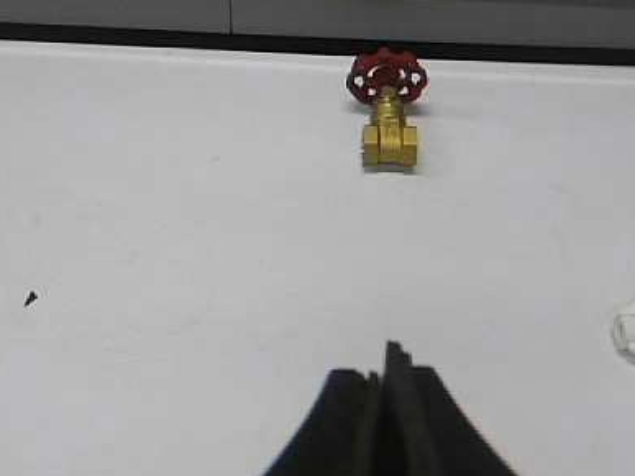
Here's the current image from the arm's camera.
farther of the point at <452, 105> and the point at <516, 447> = The point at <452, 105>
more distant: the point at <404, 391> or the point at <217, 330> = The point at <217, 330>
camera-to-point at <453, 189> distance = 49 cm
